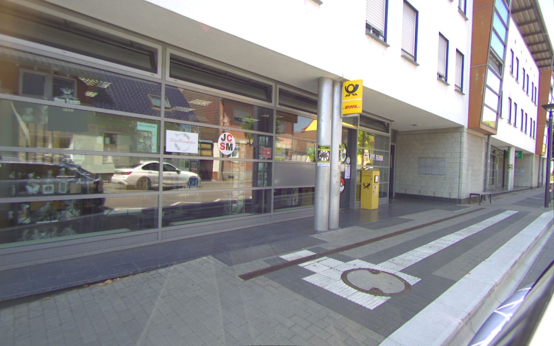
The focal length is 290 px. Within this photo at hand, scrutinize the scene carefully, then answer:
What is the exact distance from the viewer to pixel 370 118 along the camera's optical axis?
1042 centimetres

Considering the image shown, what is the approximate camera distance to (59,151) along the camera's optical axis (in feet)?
11.7

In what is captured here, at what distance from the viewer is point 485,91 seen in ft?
43.5

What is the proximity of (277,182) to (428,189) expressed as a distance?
8.91 meters

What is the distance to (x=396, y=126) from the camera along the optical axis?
40.8ft

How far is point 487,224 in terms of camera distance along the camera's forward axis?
7099 millimetres

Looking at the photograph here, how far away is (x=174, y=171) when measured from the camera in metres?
5.31

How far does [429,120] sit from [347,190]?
4538 mm

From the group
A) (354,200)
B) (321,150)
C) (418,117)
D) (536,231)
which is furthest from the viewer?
(418,117)

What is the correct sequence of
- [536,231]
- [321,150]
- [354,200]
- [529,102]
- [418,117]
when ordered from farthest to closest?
[529,102]
[418,117]
[354,200]
[536,231]
[321,150]

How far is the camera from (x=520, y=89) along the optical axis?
18.2m

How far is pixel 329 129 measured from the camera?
5811 mm

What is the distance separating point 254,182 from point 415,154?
29.3 feet

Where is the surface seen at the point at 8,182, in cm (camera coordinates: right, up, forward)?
(-752, -35, 812)

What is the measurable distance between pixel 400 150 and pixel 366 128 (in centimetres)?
492

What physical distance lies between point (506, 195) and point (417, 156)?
7.80 m

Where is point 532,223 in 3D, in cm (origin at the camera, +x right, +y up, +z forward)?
(661, -132, 730)

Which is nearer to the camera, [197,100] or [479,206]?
[197,100]

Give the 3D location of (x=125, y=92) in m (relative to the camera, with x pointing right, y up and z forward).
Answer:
(-3.43, 1.74, 6.66)

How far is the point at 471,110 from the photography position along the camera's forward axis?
11.4 m

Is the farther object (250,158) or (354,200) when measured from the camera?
(354,200)

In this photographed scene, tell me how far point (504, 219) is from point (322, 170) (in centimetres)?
582

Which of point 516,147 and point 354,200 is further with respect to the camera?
point 516,147
